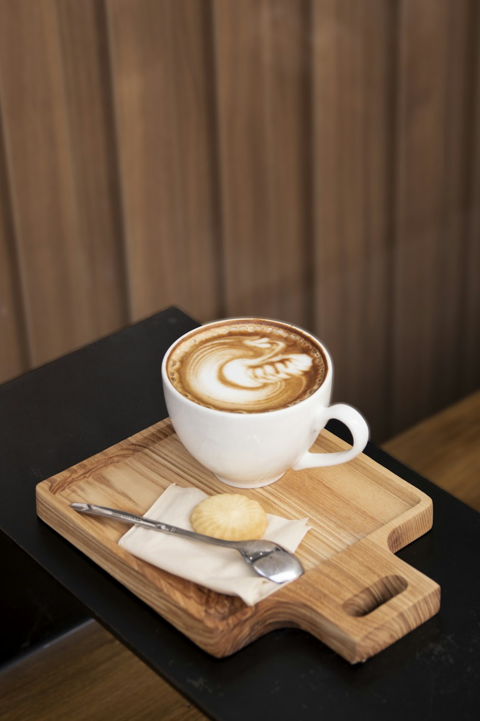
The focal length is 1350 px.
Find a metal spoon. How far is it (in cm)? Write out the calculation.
Position in the image: (249, 551)
Edge pixels: (72, 503), (303, 570)
Apparent span = √((303 - 72)² + (570 - 503)²) = 241 px
Actual span ≈ 13.6 cm
Depth = focal length · actual span / apparent span = 1350 · 13.6 / 241 = 76.2 cm
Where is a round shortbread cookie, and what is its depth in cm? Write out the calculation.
Position in the image: (230, 517)
Edge pixels: (191, 514), (267, 520)
Apparent span = √((267 - 191)² + (520 - 514)²) = 76 px
Actual span ≈ 4.4 cm
Depth = focal length · actual span / apparent span = 1350 · 4.4 / 76 = 78.2 cm
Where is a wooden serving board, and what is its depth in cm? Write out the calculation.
Position in the image: (330, 552)
Edge pixels: (37, 497), (437, 586)
Apparent span = √((437 - 37)² + (586 - 497)²) = 410 px
Actual span ≈ 23.9 cm
Depth = focal length · actual span / apparent span = 1350 · 23.9 / 410 = 78.7 cm
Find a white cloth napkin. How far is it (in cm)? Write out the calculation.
Position in the image: (205, 555)
Edge pixels: (127, 530), (284, 584)
Apparent span = √((284 - 127)² + (584 - 530)²) = 166 px
Actual span ≈ 9.5 cm
Depth = focal length · actual span / apparent span = 1350 · 9.5 / 166 = 77.3 cm
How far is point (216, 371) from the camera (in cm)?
81.3
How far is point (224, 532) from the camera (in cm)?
77.5
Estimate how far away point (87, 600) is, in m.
0.772
